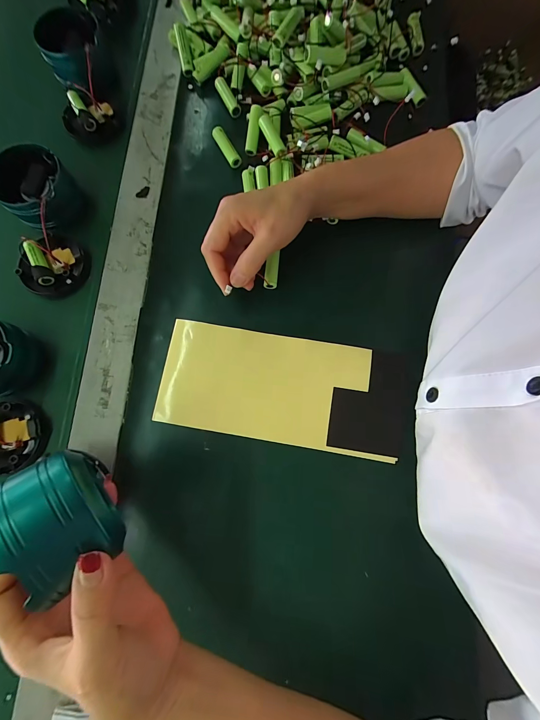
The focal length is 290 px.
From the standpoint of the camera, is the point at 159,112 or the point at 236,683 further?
the point at 159,112

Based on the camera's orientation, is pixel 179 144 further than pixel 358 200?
Yes

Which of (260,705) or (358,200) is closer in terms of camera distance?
(260,705)

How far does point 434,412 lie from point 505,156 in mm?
222

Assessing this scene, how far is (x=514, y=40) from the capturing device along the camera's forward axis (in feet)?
1.84

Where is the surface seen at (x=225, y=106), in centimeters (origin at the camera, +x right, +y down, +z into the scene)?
(-5.6, -31.8, 36.8)

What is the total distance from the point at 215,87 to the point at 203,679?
0.58 m

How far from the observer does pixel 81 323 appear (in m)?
0.32

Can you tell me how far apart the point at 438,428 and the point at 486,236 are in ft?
0.47

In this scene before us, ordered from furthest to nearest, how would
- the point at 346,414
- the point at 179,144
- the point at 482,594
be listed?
the point at 179,144
the point at 346,414
the point at 482,594

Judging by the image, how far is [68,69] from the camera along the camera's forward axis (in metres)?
0.35

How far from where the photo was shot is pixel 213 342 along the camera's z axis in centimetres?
30.1

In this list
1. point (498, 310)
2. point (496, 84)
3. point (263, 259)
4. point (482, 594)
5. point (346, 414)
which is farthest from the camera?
point (496, 84)

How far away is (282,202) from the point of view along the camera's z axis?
257mm

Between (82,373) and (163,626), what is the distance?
0.23 metres

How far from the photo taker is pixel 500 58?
0.58 m

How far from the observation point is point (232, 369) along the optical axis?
0.30 m

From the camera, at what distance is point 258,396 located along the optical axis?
300 millimetres

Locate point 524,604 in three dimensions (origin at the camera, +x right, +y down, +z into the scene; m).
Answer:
(0.118, 0.113, 0.136)

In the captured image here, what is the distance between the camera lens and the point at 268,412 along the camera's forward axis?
0.30m

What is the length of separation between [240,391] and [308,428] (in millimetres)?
79

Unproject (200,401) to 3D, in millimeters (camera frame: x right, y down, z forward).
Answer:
(-70, 41, 294)

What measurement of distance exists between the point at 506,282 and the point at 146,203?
358 millimetres
